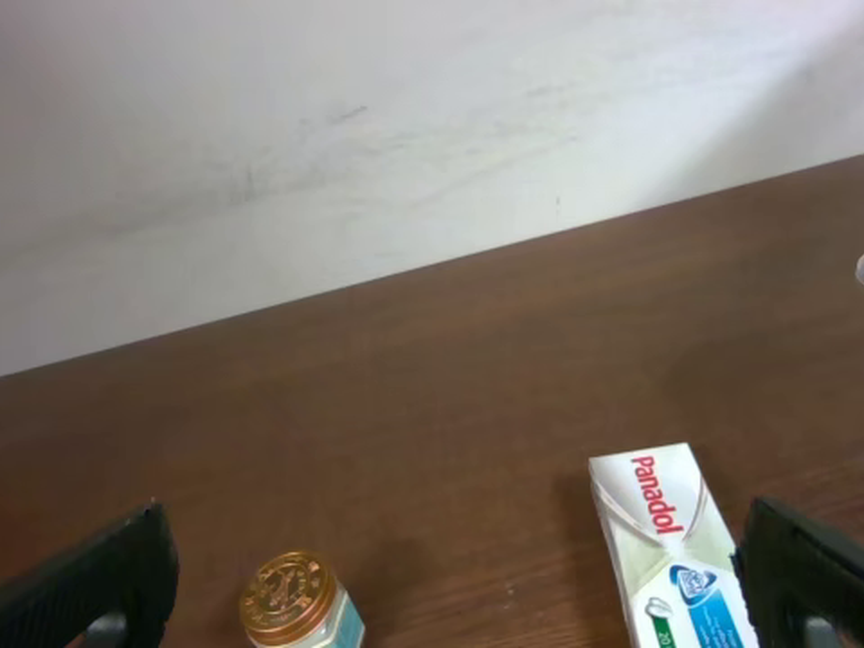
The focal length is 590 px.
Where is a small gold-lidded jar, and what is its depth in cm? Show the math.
Position in the image: (299, 612)
Opposite edges: (242, 599), (348, 599)
Span in the image = 348 − 242 = 106 px
Real span ≈ 4.4 cm
Depth = focal length × real span / span in the image = 590 × 4.4 / 106 = 24.5 cm
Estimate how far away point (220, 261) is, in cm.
62.2
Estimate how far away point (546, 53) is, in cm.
55.0
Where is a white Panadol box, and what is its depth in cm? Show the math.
Position in the image: (666, 533)
Opposite edges: (615, 568), (730, 538)
Span in the image = √((730 − 615)² + (568 − 538)²) = 119 px
Real span ≈ 4.9 cm
Depth = focal length × real span / span in the image = 590 × 4.9 / 119 = 24.3 cm
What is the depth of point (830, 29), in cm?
56.0
